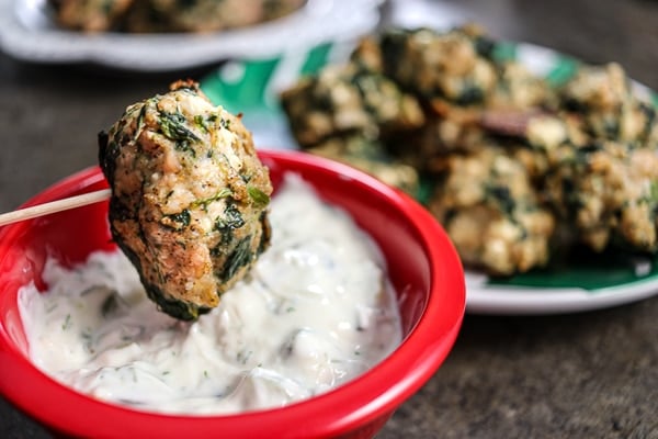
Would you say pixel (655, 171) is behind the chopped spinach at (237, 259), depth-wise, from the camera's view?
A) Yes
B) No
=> A) Yes
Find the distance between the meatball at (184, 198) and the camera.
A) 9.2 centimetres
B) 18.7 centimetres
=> B) 18.7 centimetres
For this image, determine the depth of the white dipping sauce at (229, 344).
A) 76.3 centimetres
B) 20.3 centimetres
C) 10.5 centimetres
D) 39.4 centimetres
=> B) 20.3 centimetres
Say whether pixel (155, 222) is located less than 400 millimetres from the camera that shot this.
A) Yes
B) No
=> A) Yes
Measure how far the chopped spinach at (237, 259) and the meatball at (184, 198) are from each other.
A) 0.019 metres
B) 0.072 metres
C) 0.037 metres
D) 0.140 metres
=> A) 0.019 metres
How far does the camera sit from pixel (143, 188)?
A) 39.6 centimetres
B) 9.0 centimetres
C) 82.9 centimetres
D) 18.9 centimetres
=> D) 18.9 centimetres
